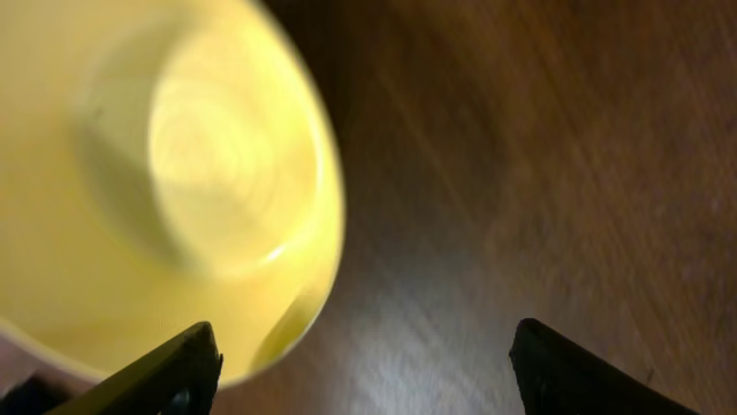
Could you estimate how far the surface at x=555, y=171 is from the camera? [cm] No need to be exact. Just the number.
12
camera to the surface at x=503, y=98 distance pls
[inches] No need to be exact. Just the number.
5
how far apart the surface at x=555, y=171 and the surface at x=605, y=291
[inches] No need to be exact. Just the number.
2
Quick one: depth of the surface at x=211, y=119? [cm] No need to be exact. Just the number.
13
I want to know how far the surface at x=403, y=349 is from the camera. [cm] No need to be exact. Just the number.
15
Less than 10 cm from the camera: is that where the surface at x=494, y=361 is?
nope
